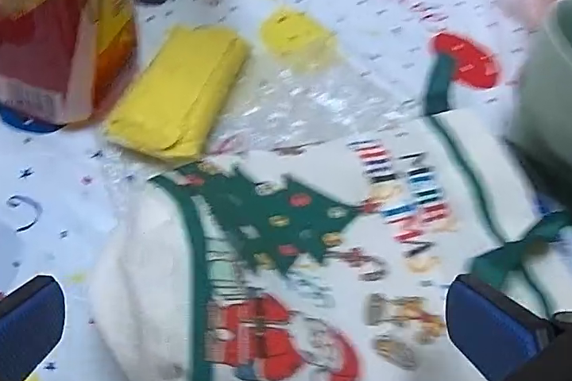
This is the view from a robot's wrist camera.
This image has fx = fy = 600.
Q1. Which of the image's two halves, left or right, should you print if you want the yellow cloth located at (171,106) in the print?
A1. left

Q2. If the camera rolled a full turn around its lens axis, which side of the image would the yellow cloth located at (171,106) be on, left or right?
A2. left

